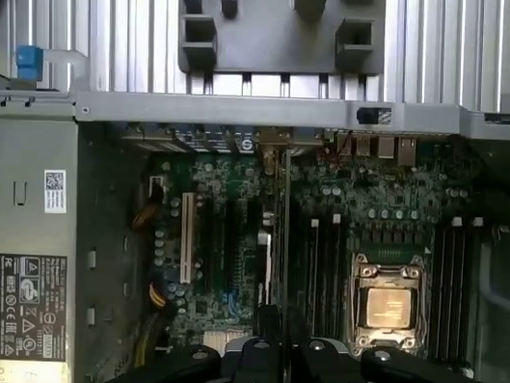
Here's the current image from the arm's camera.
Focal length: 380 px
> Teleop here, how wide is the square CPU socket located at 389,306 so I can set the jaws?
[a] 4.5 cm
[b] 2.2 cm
a
